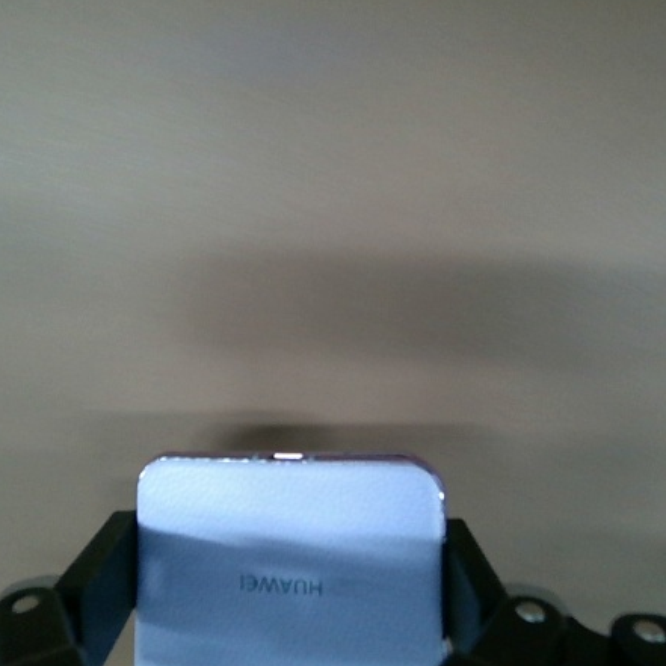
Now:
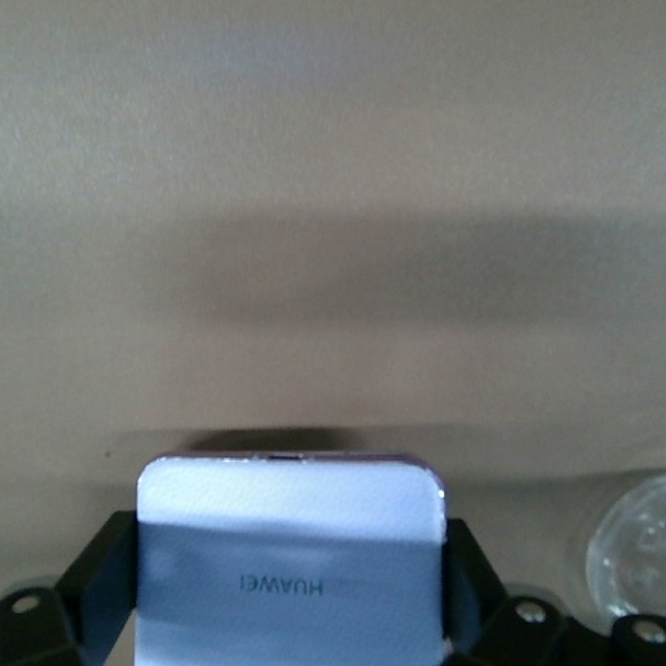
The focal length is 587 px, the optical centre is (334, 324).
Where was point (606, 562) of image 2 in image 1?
out of view
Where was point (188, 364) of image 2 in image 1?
[527, 422]
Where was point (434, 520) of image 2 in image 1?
moved
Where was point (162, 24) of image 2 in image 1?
[554, 142]
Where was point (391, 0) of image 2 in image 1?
out of view
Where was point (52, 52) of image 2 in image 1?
[462, 157]
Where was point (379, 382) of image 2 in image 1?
out of view
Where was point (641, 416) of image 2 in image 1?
out of view
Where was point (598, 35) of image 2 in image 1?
out of view
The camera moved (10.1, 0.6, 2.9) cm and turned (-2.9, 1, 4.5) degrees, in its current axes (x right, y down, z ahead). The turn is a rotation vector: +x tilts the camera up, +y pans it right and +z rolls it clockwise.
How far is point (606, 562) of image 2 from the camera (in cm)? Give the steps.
Match in image 1: out of view, so can't triangulate
Depth by eye ≈ 18.1 cm
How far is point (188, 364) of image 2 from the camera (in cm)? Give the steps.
Match in image 1: (527, 422)
Lens distortion: small
With the camera's turn undone = (527, 422) rotated by (2.9, -1, -4.5) degrees = (520, 376)
Parallax in x = 520 - 188 = 332 px
Pixels from centre = 520 - 334 = 186 px
Depth = (focal length * move right - pixels from centre * move ahead) / parallax = (587 * 10.1 - 186 * 2.9) / 332 = (5928.7 - 539.4) / 332 = 5389.3 / 332 = 16.2 cm
